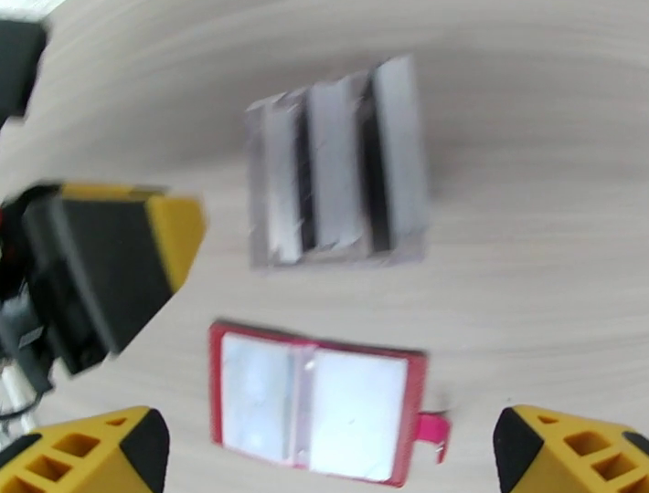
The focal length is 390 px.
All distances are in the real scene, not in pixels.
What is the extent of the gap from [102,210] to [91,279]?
0.023 meters

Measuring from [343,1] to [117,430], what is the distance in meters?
0.307

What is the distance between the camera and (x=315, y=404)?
0.249m

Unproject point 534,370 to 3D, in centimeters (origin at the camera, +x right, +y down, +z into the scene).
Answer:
(13.7, 8.2, 21.5)

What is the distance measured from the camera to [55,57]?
373 millimetres

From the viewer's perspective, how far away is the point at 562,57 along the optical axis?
0.210 meters

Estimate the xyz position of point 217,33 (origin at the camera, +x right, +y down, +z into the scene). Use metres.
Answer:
(-0.096, -0.187, 0.288)

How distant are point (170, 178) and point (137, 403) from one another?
208 mm

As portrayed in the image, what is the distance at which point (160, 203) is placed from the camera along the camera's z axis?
4.84 inches

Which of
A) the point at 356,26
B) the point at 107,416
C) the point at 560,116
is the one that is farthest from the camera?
the point at 356,26

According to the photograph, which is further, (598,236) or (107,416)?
(598,236)

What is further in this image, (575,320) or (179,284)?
(575,320)

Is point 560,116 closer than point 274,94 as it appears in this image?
Yes

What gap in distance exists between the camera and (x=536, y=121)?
8.56 inches

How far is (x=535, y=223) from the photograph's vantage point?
0.218m

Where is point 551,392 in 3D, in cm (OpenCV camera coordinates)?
(15.2, 9.9, 21.0)

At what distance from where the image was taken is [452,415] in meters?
0.230

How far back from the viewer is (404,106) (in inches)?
6.43

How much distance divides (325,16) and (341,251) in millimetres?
195

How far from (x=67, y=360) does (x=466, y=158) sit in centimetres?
24.2

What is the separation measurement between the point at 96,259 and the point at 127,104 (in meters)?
0.276

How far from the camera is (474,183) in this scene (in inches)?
9.06

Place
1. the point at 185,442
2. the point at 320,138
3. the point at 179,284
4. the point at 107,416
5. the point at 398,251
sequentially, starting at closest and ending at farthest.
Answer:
1. the point at 107,416
2. the point at 179,284
3. the point at 398,251
4. the point at 320,138
5. the point at 185,442
